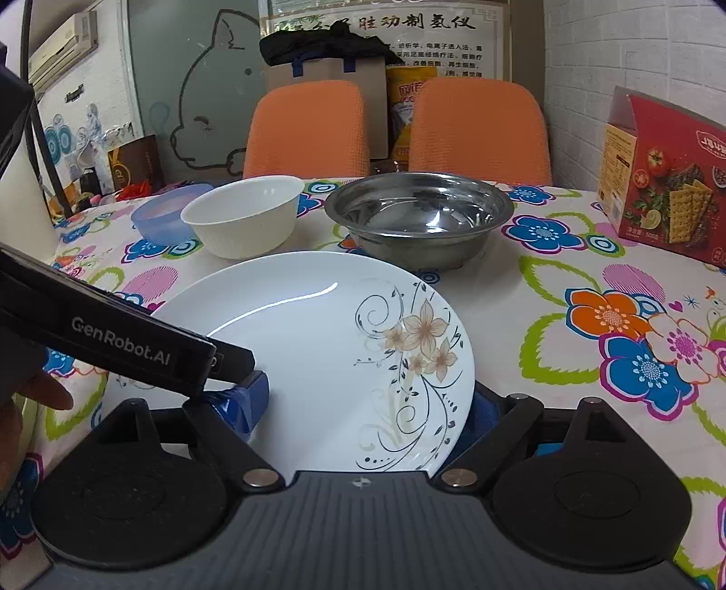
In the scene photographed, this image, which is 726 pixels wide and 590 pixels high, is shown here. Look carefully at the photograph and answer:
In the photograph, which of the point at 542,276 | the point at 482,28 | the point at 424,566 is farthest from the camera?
the point at 482,28

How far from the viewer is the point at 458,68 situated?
1008mm

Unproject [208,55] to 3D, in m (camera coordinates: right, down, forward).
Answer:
(-0.705, -1.096, 1.116)

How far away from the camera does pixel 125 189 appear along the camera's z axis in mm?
1253

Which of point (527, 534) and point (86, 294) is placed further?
point (86, 294)

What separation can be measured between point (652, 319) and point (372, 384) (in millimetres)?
208

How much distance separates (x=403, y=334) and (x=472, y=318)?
0.053m

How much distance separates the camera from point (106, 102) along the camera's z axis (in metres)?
1.273

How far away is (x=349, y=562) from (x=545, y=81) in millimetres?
1408

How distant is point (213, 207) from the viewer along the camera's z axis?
0.994 ft

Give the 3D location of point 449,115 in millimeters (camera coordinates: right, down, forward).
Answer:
(213, -455, 742)

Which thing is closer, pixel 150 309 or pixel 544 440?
pixel 544 440

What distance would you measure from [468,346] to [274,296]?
0.405 feet

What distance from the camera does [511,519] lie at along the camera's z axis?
42mm

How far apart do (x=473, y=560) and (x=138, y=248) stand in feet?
1.364

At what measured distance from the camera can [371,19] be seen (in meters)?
0.941

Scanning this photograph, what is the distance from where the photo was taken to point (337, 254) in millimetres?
209

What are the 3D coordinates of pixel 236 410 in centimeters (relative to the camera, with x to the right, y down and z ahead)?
(-4.2, 3.7, 10.1)

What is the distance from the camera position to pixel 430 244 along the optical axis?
0.206 m

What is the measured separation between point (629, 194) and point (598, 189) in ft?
0.396

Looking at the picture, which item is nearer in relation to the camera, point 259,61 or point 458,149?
point 458,149

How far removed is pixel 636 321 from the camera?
18.0cm

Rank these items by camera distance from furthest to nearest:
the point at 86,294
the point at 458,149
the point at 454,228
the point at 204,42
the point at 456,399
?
the point at 204,42 → the point at 458,149 → the point at 454,228 → the point at 456,399 → the point at 86,294
